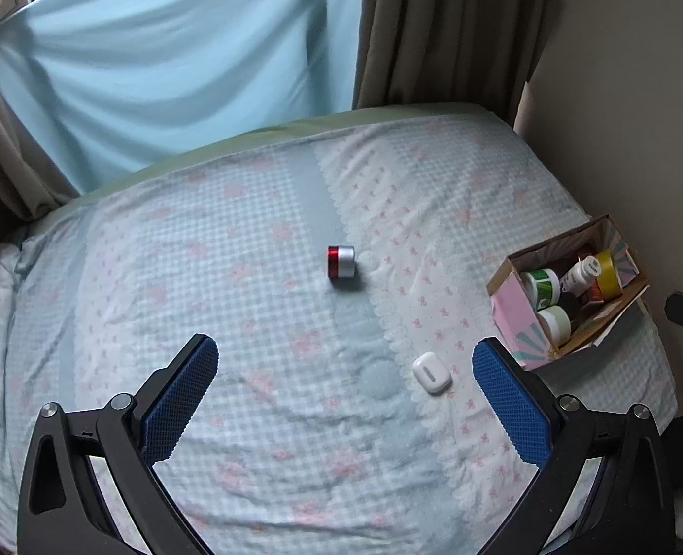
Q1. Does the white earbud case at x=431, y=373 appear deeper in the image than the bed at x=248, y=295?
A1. nope

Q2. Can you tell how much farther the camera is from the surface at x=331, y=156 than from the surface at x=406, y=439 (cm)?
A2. 27.0 centimeters

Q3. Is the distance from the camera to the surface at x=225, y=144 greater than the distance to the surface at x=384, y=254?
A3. yep

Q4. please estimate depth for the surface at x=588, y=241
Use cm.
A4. 49.4 centimeters

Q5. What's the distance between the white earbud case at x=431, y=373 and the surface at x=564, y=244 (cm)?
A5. 33.8 centimeters

